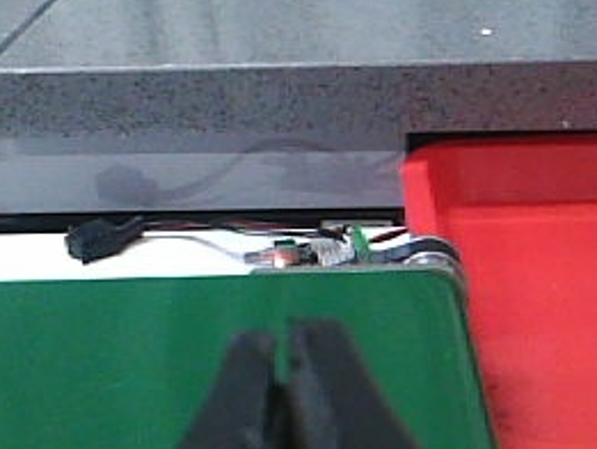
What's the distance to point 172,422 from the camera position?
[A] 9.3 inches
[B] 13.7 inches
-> B
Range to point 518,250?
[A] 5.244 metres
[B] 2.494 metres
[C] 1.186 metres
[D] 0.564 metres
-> D
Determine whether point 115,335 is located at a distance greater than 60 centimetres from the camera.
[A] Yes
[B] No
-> B
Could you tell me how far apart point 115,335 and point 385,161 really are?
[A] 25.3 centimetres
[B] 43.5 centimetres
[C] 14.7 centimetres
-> A
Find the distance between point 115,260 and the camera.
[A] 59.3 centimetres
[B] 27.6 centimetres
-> A
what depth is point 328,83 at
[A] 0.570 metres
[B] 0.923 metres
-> A
